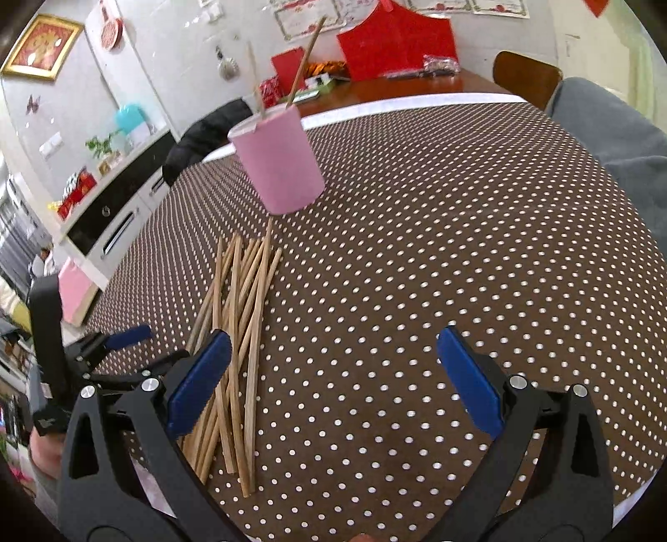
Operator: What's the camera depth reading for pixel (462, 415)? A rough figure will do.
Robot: 0.11 meters.
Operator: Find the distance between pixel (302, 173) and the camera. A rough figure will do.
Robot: Maybe 0.27 meters.
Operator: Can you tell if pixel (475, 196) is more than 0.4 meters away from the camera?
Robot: No
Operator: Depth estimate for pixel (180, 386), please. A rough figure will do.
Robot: It's about 0.07 meters away.
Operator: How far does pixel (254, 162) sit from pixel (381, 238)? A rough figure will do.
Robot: I'd say 0.15 meters.
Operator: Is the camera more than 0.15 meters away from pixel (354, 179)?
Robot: Yes
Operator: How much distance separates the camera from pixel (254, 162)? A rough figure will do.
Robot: Roughly 0.25 meters.
